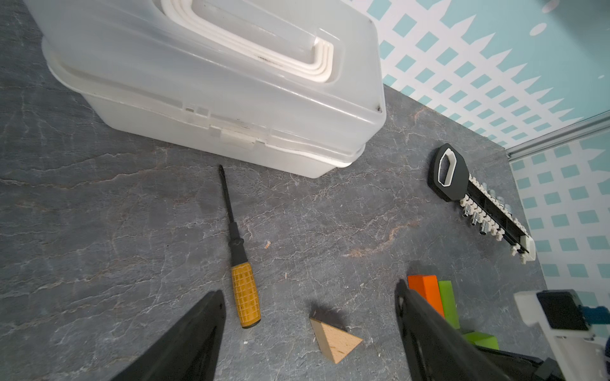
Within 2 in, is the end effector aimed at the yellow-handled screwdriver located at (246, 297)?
no
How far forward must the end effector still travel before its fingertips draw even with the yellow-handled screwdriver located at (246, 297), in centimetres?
7.6 cm.
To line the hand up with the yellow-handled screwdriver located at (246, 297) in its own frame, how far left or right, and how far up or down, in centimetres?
5.9 cm to the left, then 9.5 cm down.
